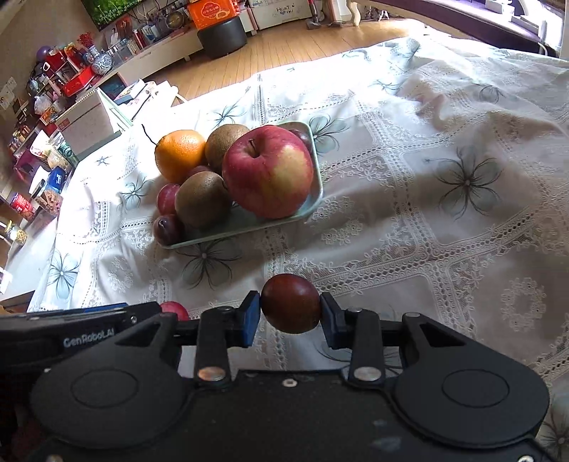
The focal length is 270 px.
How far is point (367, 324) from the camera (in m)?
0.083
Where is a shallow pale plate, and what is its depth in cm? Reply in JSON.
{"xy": [240, 222], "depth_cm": 25.4}
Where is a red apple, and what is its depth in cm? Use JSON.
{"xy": [267, 169], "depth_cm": 19.1}
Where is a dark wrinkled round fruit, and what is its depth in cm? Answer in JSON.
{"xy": [289, 299], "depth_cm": 12.6}
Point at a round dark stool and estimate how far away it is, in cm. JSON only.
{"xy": [220, 39], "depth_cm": 169.7}
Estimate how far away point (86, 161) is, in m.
0.409
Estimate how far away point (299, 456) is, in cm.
3.4
